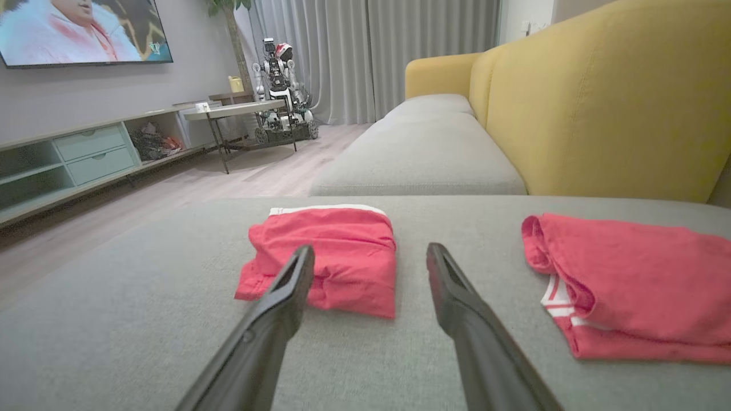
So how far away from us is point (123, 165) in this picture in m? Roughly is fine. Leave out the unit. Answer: 2.0
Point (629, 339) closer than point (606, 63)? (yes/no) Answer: Yes
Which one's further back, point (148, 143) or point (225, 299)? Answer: point (148, 143)
